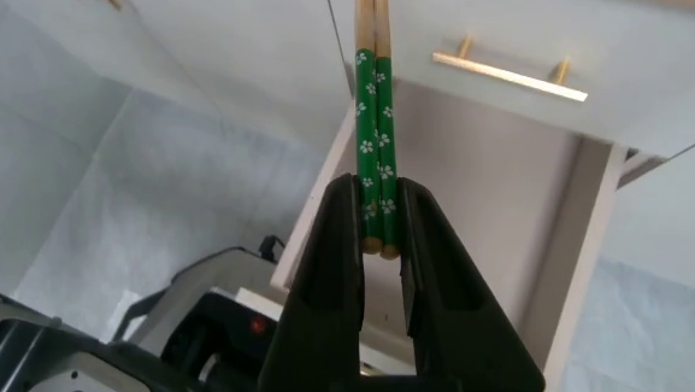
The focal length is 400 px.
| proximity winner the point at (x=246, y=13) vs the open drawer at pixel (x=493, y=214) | point at (x=246, y=13) |
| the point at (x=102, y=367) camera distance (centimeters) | 41.8 |
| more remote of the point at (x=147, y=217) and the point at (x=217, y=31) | point at (x=147, y=217) |
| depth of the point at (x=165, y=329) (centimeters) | 81.4 |
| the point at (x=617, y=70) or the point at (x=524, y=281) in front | point at (x=617, y=70) |
